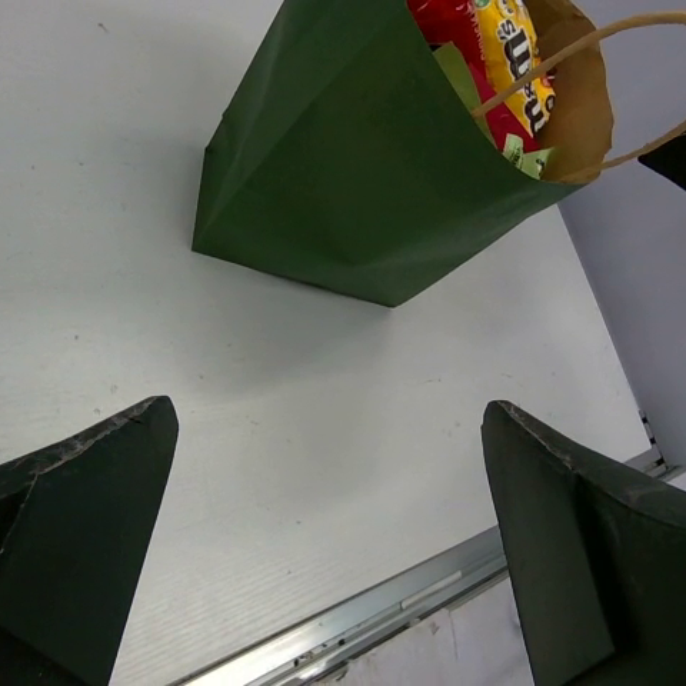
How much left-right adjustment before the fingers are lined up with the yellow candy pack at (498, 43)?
right by 10.0 cm
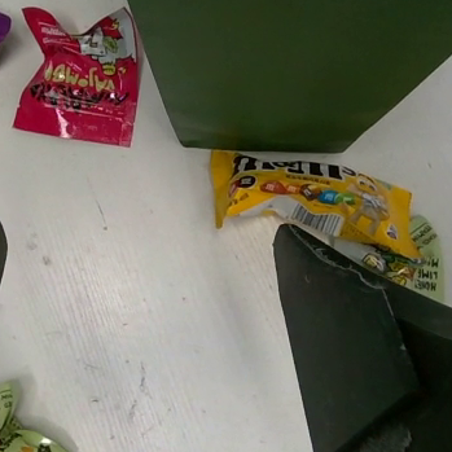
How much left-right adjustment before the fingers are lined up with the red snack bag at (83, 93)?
left by 5.1 cm
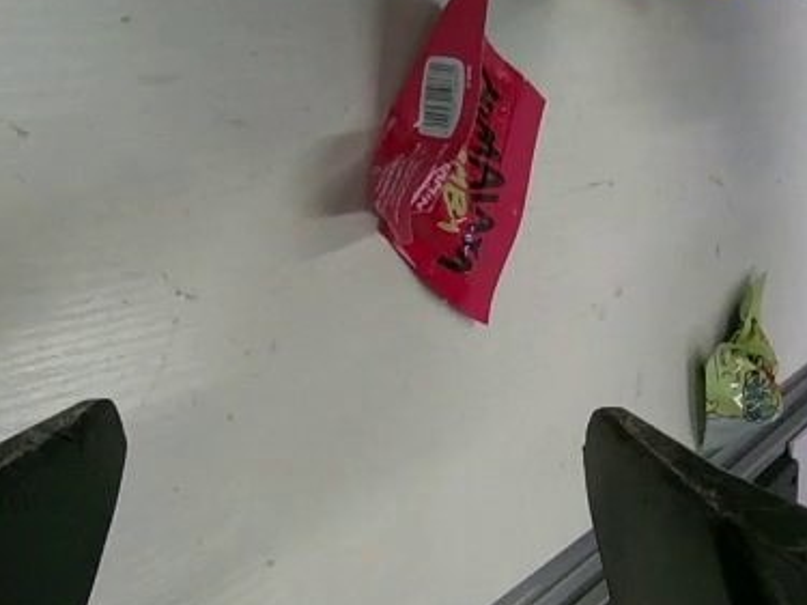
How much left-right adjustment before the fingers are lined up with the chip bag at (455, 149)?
right by 2.6 cm
